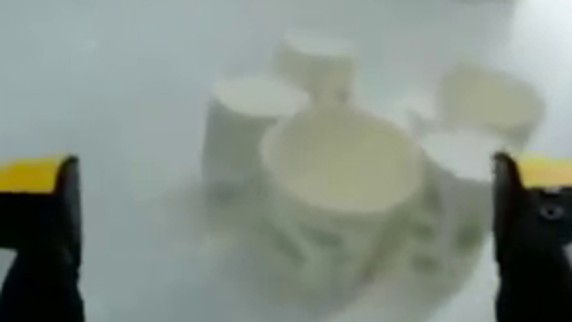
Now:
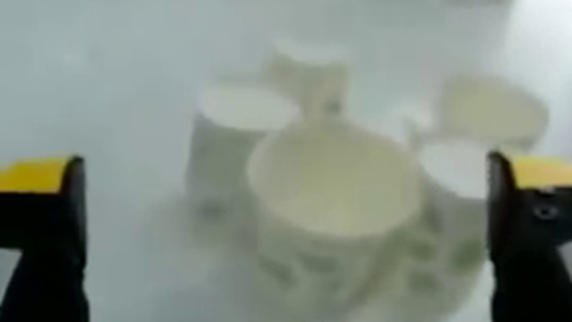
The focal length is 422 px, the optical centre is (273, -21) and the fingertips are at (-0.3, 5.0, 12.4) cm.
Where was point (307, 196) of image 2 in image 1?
[317, 175]
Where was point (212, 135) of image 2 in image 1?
[226, 121]
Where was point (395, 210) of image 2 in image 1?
[398, 189]
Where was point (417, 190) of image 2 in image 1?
[418, 171]
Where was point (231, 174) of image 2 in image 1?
[244, 158]
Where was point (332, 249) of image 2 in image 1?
[338, 225]
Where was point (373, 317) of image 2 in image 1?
[380, 295]
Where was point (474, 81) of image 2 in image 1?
[477, 74]
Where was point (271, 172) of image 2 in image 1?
[282, 154]
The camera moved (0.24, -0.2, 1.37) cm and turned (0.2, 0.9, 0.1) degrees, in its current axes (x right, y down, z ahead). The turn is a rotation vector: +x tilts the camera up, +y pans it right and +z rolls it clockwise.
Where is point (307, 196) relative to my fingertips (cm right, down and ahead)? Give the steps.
Same point in image 1: (317, 175)
Lens distortion: too large to triangulate
Depth ~ 15.0 cm
Right of the camera ~ 1.3 cm
Down from the camera ~ 8.5 cm
Offset = (right, down, depth) - fingertips = (1.3, 8.5, 15.0) - (-0.3, 5.0, 12.4) = (1.6, 3.5, 2.6) cm
Would the fingertips close on that exact spot? no
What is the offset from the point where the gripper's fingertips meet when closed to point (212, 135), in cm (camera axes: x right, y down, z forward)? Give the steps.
Same point in image 1: (226, 121)
Lens distortion: too large to triangulate
Depth ~ 19.6 cm
Right of the camera ~ -3.0 cm
Down from the camera ~ 7.6 cm
Offset = (right, down, depth) - fingertips = (-3.0, 7.6, 19.6) - (-0.3, 5.0, 12.4) = (-2.7, 2.6, 7.2) cm
Would the fingertips close on that exact spot? no
